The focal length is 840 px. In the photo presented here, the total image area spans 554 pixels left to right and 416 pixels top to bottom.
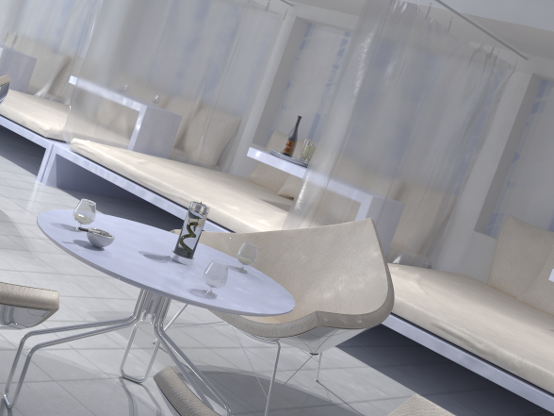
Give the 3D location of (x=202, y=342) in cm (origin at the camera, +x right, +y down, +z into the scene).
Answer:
(-33, 59, 368)

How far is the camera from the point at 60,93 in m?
8.52

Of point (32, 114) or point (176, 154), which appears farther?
point (176, 154)

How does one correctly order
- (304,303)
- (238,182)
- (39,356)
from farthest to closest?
1. (238,182)
2. (304,303)
3. (39,356)

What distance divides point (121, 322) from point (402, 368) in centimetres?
233

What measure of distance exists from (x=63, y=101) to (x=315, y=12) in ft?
9.77

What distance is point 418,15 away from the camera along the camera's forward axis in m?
4.86

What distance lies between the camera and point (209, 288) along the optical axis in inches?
93.0

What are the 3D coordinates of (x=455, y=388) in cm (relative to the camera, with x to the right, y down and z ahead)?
(92, 93, 453)

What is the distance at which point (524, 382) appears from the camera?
3.79 meters

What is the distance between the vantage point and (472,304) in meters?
4.78

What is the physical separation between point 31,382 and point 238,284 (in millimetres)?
742

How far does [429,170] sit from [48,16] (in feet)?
14.5

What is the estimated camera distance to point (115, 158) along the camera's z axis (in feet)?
18.2

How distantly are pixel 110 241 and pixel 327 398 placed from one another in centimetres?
157

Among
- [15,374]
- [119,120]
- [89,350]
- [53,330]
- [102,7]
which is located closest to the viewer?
[53,330]

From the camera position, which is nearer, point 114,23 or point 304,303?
point 304,303

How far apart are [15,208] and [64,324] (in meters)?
1.82

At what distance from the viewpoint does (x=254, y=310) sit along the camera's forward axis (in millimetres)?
2298

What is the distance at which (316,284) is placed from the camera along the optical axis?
11.6 ft

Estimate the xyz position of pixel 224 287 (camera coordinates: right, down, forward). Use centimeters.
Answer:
(-15, 23, 244)

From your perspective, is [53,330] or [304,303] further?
[304,303]

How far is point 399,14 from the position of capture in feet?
15.4
